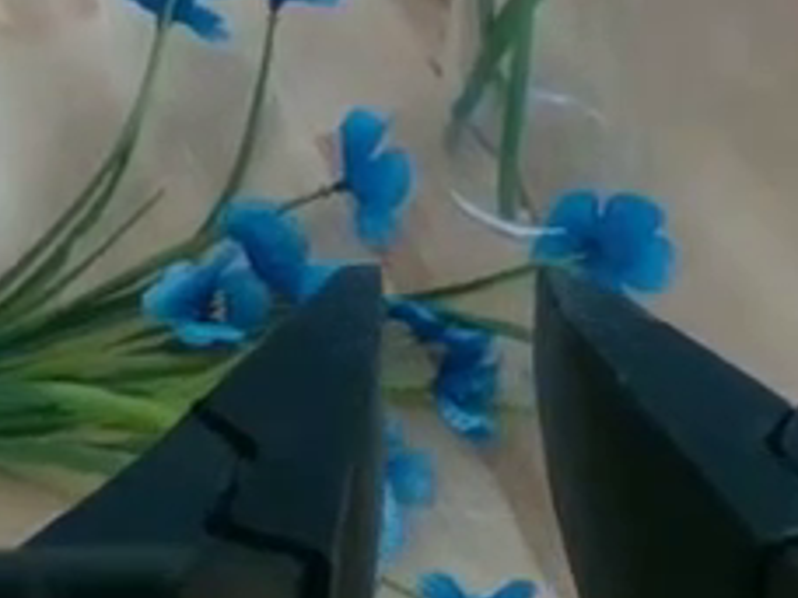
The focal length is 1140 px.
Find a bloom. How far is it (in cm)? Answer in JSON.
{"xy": [603, 239], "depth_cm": 29.9}
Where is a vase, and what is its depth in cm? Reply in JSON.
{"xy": [509, 124], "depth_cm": 29.5}
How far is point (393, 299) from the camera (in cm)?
28.5
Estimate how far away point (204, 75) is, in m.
0.358
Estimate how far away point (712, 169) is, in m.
0.326
